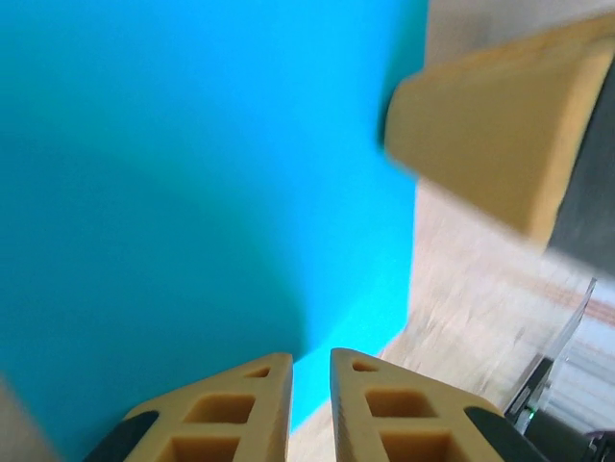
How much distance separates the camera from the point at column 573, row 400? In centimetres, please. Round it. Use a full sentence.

The image puts the point at column 573, row 400 at a depth of 67 cm.

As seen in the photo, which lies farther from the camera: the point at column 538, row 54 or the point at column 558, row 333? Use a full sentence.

Comparing how far the point at column 538, row 54 and the point at column 558, row 333 are from the camera, the farther is the point at column 558, row 333.

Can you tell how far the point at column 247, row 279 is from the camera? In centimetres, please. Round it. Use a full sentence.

The point at column 247, row 279 appears at a camera distance of 8 cm.

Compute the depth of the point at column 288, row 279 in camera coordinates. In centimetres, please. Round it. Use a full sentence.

The distance from the camera to the point at column 288, row 279 is 8 cm.

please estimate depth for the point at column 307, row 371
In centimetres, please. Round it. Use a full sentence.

The point at column 307, row 371 lies at roughly 10 cm from the camera.

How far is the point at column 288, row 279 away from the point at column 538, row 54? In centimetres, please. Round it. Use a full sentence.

The segment joining the point at column 288, row 279 and the point at column 538, row 54 has a length of 6 cm.

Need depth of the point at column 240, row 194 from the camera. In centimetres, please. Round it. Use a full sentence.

Measured from the camera, the point at column 240, row 194 is 7 cm away.

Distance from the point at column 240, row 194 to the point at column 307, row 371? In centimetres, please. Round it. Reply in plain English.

Straight-line distance, the point at column 307, row 371 to the point at column 240, row 194: 6 cm.

